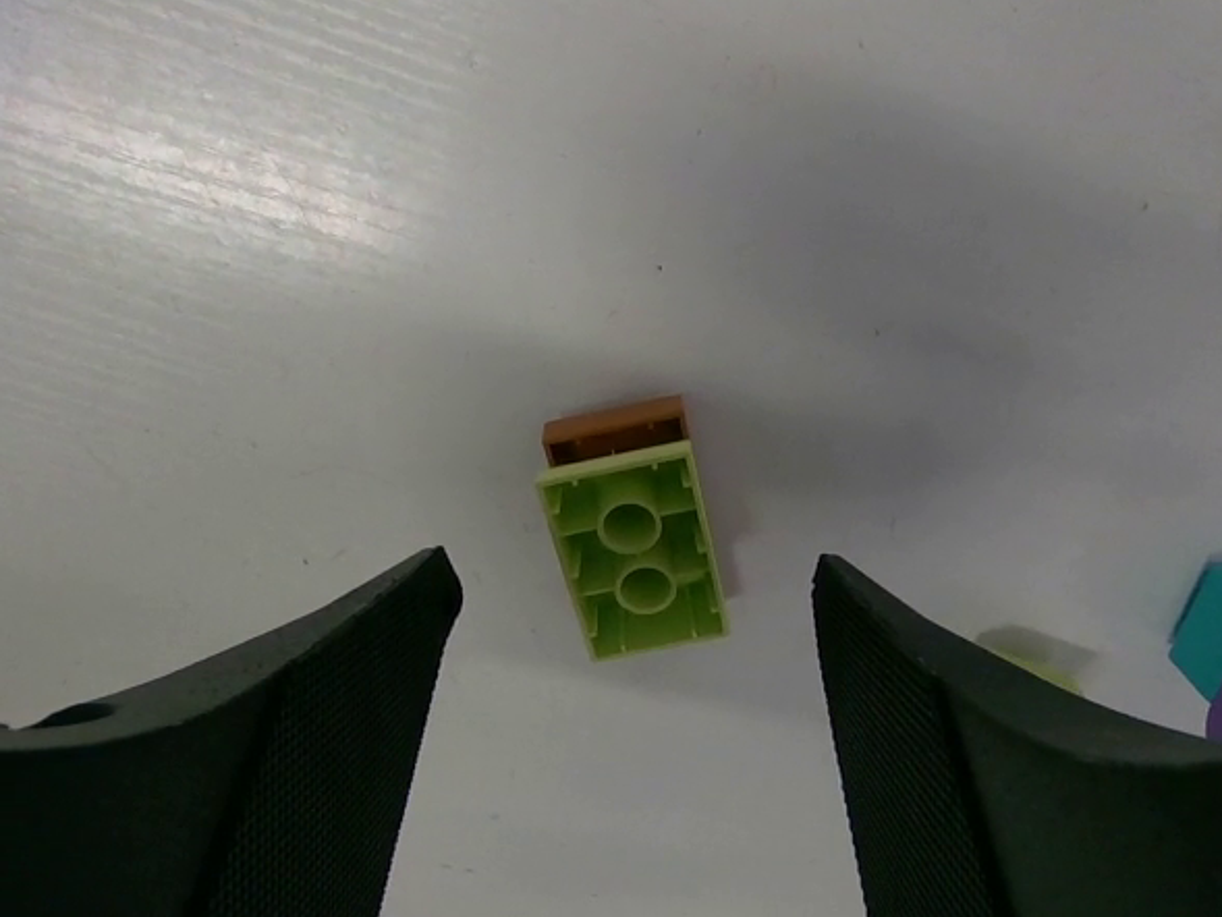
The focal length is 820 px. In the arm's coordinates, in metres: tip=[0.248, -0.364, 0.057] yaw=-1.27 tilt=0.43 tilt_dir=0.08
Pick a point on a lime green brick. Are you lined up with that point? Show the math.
Lime green brick: pixel (629, 525)
Where the gripper would land: (623, 507)
Gap right in the picture ≈ 0.001 m
Gap up in the picture ≈ -0.007 m
Picture right, in the arm's axes = (cos(yaw), sin(yaw)) = (cos(-1.27), sin(-1.27)) = (0.296, -0.955)
Picture up, in the arm's axes = (-sin(yaw), cos(yaw)) = (0.955, 0.296)
Move = gap right · picture right + gap up · picture up = 0.001 · (0.296, -0.955) + (-0.007) · (0.955, 0.296) = (-0.006, -0.003) m
Target = tip + move = (0.248, -0.364) + (-0.006, -0.003) = (0.242, -0.367) m
Distance to move = √((-0.006)² + (-0.003)²) = 0.007 m
Lined up (within 0.02 m)? 0.007 < 0.02, so yes
